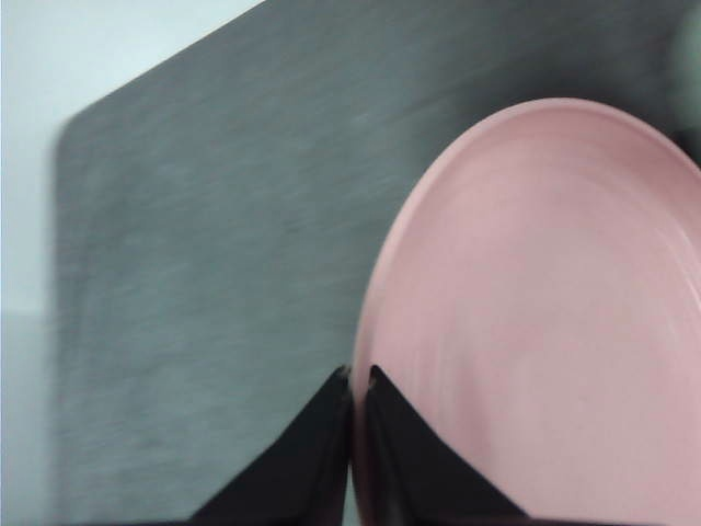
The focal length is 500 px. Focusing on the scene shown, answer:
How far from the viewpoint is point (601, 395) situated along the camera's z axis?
19.8cm

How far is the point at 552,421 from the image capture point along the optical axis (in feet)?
0.609

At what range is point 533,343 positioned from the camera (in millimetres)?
189

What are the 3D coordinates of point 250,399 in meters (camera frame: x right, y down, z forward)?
(-0.107, 0.134, 0.490)

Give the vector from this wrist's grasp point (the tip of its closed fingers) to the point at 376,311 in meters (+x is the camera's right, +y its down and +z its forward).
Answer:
(0.004, -0.016, 0.014)

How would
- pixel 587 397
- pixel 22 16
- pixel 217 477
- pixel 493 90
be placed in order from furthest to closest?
pixel 22 16 > pixel 217 477 > pixel 493 90 > pixel 587 397

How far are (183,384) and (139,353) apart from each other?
0.246 feet

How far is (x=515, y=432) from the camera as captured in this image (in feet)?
0.581

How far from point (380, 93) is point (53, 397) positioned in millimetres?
521

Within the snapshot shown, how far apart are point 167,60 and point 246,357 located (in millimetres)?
410

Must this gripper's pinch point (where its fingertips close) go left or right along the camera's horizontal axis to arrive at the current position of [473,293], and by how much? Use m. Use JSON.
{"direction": "right", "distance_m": 0.040}

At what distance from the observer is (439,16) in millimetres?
491

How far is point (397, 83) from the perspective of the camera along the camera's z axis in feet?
1.626

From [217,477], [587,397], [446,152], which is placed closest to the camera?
[446,152]

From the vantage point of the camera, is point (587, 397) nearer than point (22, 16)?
Yes

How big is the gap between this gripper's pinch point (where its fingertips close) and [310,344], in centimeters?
35.8

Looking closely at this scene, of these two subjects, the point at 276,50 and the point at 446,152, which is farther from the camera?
the point at 276,50

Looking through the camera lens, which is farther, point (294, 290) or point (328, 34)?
point (328, 34)

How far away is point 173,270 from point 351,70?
29.5cm

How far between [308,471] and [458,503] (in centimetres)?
2.4

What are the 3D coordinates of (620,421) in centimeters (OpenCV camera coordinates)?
(10.4, 6.3, 19.9)

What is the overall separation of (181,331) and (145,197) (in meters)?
0.183

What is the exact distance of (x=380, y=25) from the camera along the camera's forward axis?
0.519 meters

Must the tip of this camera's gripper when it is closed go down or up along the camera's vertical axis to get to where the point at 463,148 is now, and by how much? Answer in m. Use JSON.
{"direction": "up", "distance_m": 0.068}

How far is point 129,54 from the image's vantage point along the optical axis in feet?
2.042

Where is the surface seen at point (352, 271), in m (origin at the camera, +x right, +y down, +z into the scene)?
(-0.007, 0.007, 0.473)

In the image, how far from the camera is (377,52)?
1.684ft
